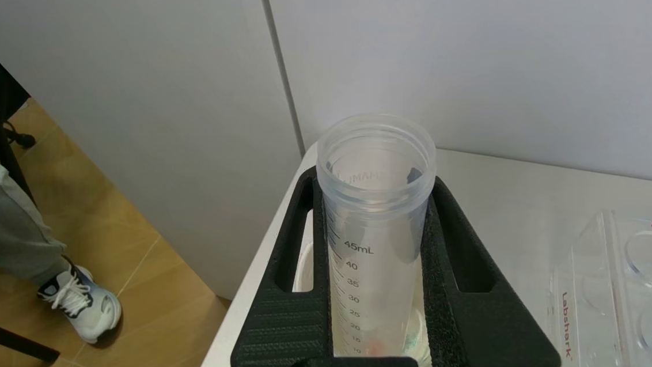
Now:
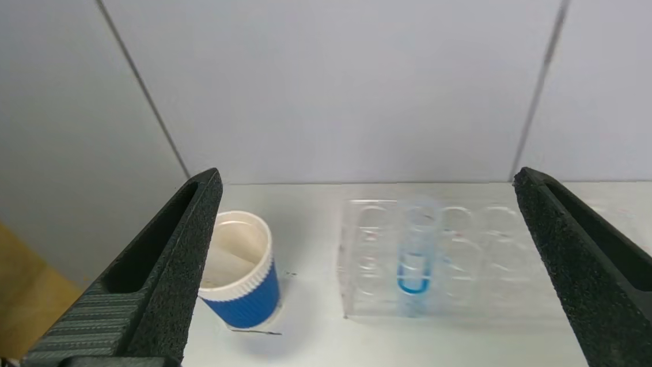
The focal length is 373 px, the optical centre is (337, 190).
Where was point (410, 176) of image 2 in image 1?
[638, 170]
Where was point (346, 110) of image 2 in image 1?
[588, 45]
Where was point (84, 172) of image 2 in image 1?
[157, 92]
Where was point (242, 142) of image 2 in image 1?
[382, 77]
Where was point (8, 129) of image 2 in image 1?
[70, 22]
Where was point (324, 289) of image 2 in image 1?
hidden
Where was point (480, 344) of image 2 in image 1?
out of view
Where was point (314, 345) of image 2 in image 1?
out of view
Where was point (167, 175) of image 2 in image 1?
[260, 111]
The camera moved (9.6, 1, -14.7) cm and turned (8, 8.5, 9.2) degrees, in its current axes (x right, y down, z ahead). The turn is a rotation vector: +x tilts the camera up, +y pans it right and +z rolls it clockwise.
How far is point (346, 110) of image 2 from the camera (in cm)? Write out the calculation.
In image 1: (588, 45)
Lens distortion: small
Without the rotation = (588, 45) rotated by (-8, -8.5, -9.2) degrees = (487, 82)
Shift in x = 487 − 346 = 141 px
Pixels from centre = 487 − 337 = 150 px
Depth = (focal length × move right − pixels from centre × move ahead) / shift = (373 × 9.6 − 150 × (-14.7)) / 141 = (3580.8 − (-2205)) / 141 = 5785.8 / 141 = 41.0 cm
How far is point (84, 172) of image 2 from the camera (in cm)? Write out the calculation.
In image 1: (157, 92)
Lens distortion: small
Without the rotation = (157, 92) rotated by (-8, -8.5, -9.2) degrees = (78, 176)
Shift in x = 78 − 84 = -6 px, too small to triangulate
Depth ≈ 53.6 cm
